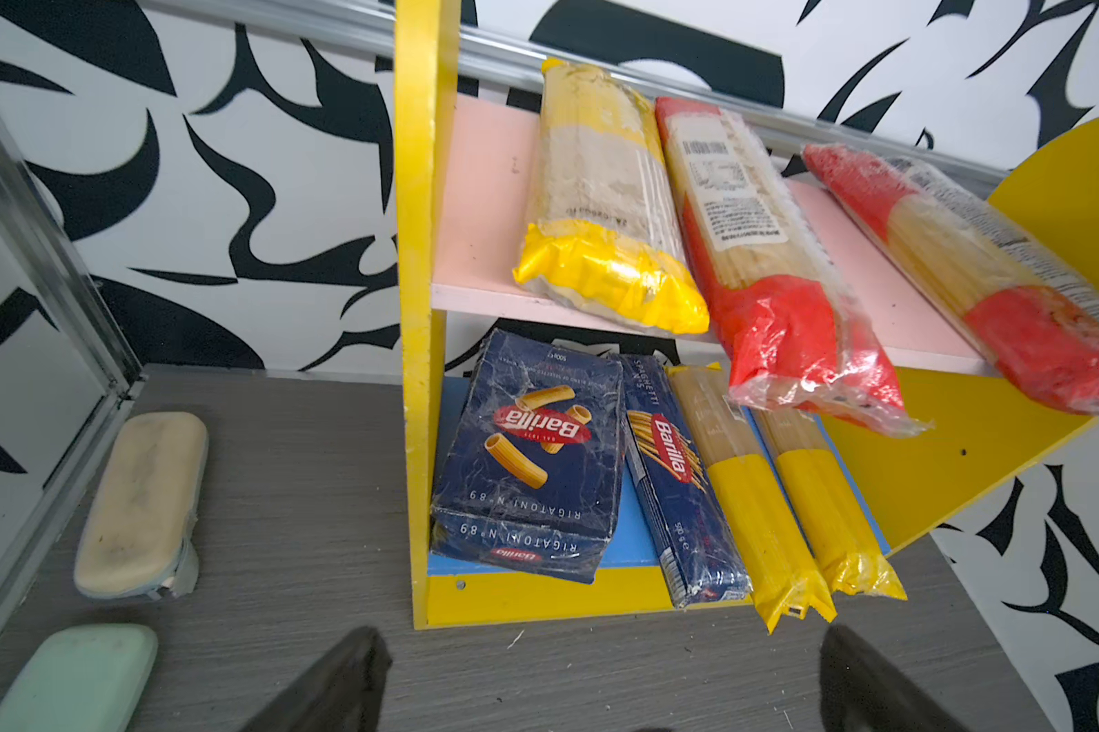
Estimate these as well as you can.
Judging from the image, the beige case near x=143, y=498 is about 176 mm long.
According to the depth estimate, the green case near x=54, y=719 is 336 mm from the camera.
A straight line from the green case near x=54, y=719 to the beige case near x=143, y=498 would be 166 mm long.
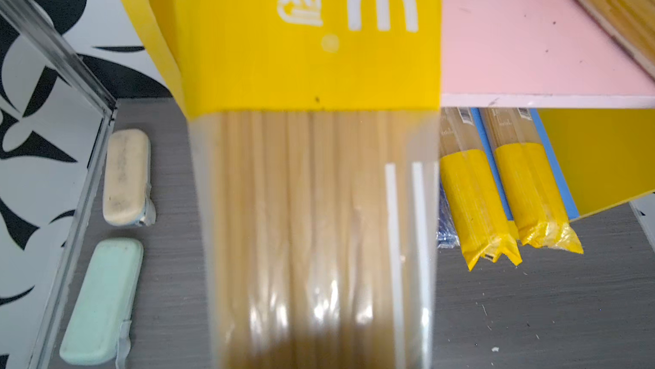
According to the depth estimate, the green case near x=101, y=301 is 447 mm from the camera.
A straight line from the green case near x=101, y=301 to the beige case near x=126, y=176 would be 200 mm long.
